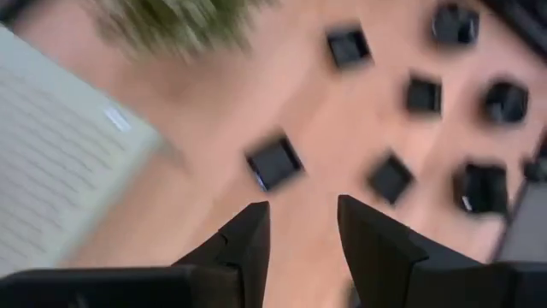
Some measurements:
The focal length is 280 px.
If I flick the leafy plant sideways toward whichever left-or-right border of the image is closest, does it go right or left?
Left.
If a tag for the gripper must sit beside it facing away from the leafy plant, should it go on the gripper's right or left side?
Right.
